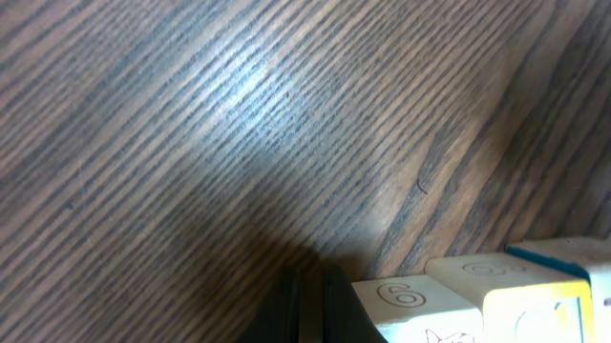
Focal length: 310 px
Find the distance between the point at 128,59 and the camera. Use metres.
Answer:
0.096 metres.
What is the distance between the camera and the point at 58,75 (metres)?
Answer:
0.094 metres.
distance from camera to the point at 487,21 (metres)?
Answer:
0.110 metres.
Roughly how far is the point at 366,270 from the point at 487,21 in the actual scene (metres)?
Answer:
0.098 metres.
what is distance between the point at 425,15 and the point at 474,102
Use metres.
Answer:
0.035 metres.
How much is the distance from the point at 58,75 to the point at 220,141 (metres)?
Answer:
0.052 metres.
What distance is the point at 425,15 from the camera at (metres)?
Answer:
0.107 metres.
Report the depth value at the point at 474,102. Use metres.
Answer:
0.109 metres.
